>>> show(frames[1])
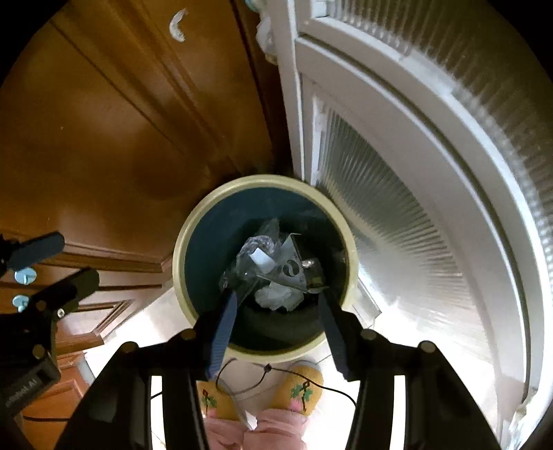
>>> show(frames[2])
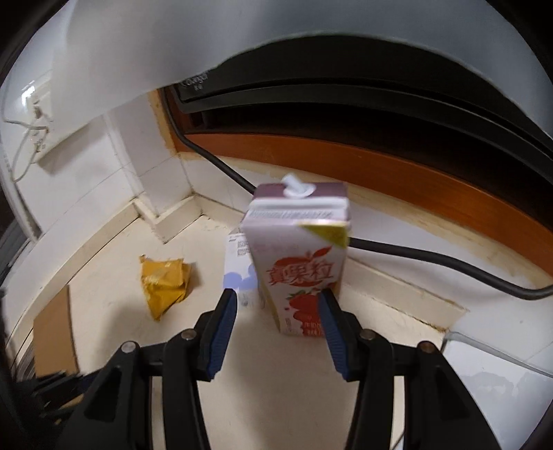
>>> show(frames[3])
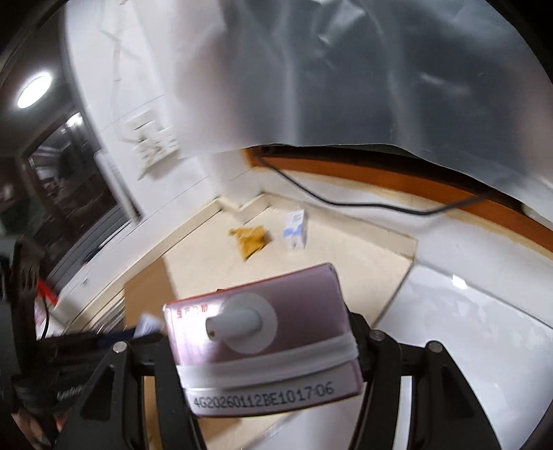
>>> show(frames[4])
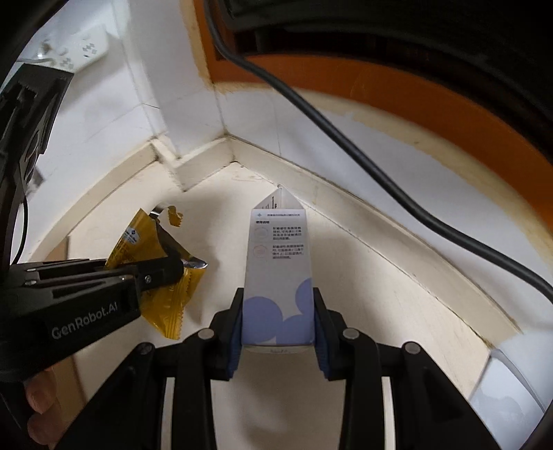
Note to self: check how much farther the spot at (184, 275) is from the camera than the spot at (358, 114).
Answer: About 1.2in.
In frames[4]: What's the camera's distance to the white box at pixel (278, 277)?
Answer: About 4.3in.
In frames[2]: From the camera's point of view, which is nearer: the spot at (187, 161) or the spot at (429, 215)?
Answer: The spot at (429, 215).
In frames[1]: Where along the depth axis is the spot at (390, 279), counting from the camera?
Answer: About 9.0in.
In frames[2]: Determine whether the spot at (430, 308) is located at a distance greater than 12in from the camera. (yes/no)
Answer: No.
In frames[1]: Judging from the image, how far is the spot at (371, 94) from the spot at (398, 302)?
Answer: About 10.2in.
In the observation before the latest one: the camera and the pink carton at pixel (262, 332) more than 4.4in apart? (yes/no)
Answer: No.
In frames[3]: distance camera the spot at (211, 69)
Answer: About 9.4in.
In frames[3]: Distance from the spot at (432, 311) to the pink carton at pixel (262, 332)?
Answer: About 11.4in.
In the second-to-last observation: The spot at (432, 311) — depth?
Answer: About 9.0in.
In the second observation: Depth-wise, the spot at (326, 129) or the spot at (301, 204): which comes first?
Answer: The spot at (301, 204).
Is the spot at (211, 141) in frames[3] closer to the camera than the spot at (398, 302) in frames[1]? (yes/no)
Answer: No.
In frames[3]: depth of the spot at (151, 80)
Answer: About 15.3in.
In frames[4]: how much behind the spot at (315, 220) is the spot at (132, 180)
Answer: About 4.1in.
